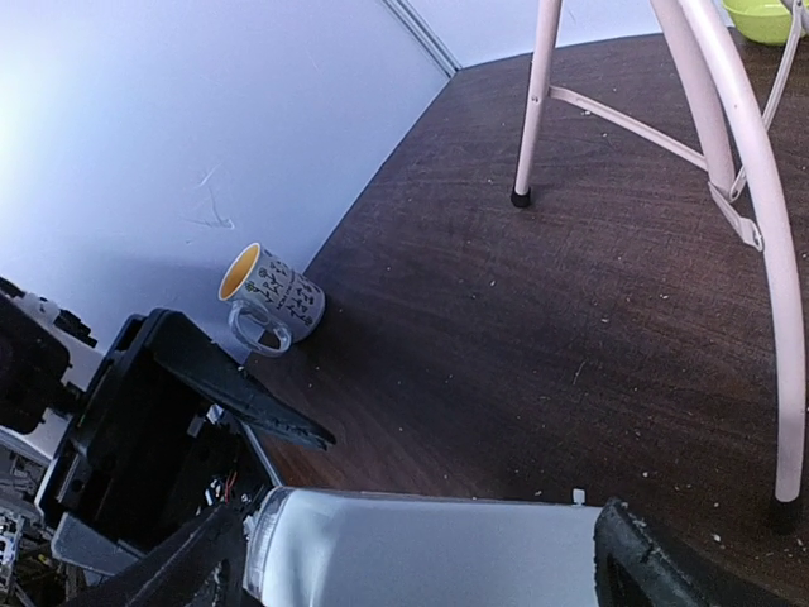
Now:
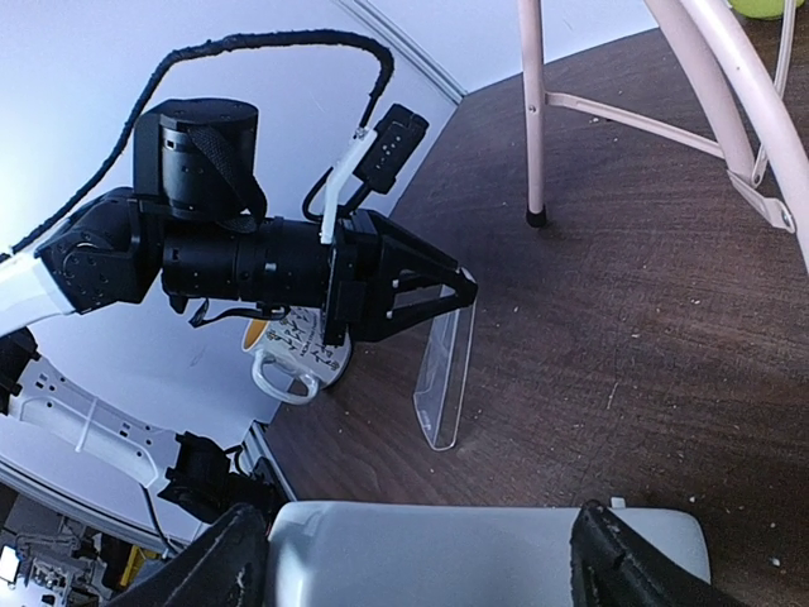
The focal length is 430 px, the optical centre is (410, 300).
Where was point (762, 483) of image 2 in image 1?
[709, 466]
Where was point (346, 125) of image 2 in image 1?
[336, 87]
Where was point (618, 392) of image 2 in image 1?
[584, 370]
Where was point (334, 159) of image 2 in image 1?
[323, 118]
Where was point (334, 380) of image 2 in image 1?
[306, 335]
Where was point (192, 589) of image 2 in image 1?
on the gripper
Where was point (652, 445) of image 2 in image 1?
[612, 422]
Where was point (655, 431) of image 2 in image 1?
[615, 410]
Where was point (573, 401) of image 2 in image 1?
[541, 374]
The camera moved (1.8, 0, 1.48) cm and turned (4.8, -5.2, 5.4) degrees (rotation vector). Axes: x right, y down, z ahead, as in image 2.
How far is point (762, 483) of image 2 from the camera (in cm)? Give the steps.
In image 1: (709, 466)
Lens distortion: too large to triangulate
Depth ~ 15.3 cm
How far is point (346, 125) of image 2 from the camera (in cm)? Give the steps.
In image 1: (336, 87)
Lens distortion: too large to triangulate
Depth ~ 70.4 cm
